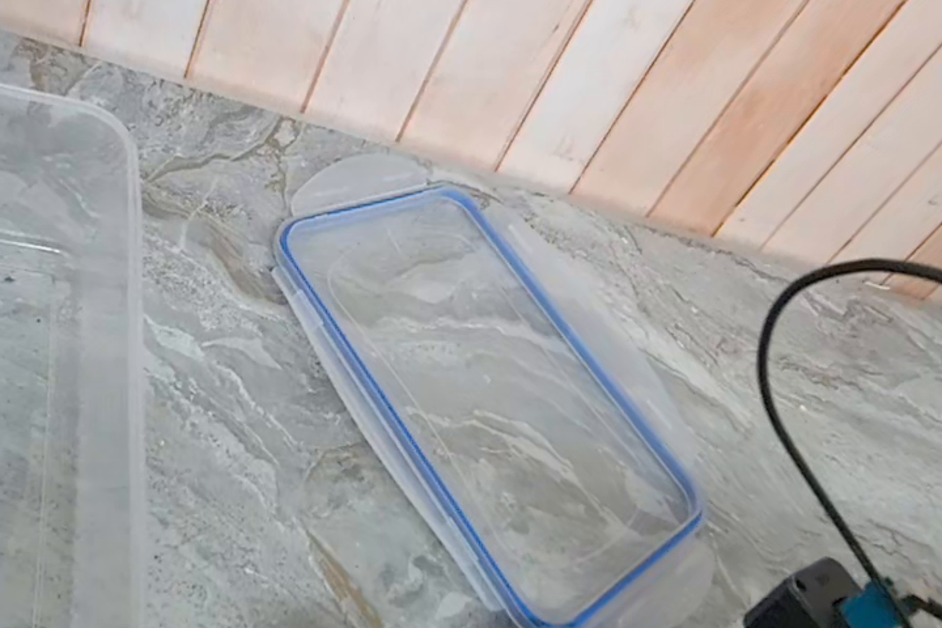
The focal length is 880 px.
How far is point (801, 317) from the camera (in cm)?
63.1
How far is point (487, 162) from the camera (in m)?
0.623
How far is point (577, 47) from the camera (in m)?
0.571
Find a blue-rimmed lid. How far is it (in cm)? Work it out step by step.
Pixel: (530, 457)
Opposite edges: (361, 201), (665, 626)
Span in pixels = √((665 - 361)² + (626 - 201)²) = 523 px
True span ≈ 25.7 cm
Depth = focal length · true span / span in pixels = 880 · 25.7 / 523 = 43.2 cm
